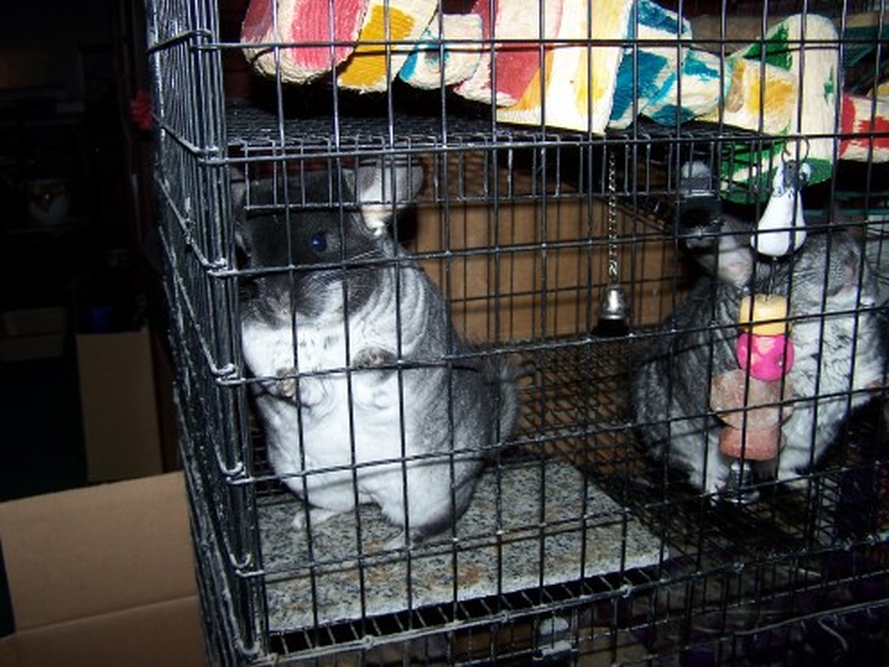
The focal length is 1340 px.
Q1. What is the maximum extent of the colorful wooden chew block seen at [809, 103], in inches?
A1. 4.9 in

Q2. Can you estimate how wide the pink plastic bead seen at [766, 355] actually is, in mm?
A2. 38 mm

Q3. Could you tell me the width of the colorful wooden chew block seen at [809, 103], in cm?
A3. 7.7 cm

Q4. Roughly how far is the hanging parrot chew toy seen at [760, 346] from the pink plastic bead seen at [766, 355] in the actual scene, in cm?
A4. 0.7 cm

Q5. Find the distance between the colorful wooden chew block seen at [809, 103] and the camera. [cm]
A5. 88.2 cm

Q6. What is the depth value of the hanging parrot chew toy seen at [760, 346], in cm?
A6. 87.3 cm

